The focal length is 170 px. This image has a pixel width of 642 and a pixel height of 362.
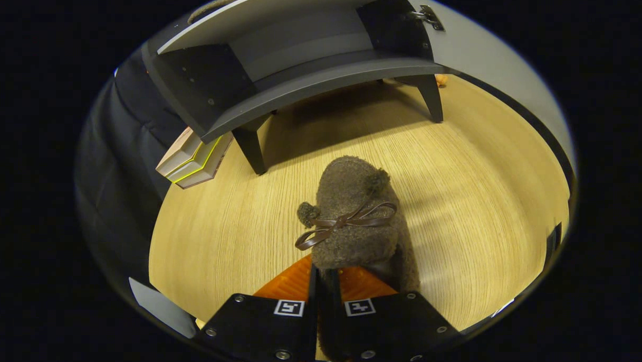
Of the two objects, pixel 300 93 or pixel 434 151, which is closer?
pixel 300 93

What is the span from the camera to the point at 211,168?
33.2cm

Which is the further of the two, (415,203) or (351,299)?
(415,203)

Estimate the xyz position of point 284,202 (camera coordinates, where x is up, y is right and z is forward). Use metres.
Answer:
(-0.033, -0.049, 0.223)

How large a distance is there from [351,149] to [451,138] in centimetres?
15.8

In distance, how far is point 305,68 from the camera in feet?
0.803

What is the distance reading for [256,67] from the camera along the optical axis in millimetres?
327

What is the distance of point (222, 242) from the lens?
8.39 inches

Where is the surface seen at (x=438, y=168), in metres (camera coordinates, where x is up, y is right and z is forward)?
(0.019, 0.144, 0.177)

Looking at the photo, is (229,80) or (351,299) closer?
(351,299)

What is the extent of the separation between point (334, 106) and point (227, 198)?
0.999ft

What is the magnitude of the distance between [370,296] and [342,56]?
0.416 metres

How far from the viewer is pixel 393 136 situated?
0.233m

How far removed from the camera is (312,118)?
345 mm

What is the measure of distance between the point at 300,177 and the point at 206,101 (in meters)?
0.192

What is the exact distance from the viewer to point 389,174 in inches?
7.75

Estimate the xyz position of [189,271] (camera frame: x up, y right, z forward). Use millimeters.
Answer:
(-178, -232, 194)

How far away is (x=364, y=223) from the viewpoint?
3.87 inches

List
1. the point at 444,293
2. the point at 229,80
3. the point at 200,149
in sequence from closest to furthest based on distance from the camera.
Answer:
the point at 444,293
the point at 229,80
the point at 200,149

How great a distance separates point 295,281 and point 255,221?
14.6 cm

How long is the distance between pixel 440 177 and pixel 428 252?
10.1 cm

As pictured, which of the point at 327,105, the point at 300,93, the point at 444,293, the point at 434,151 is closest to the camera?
the point at 444,293

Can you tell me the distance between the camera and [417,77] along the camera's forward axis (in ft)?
0.589
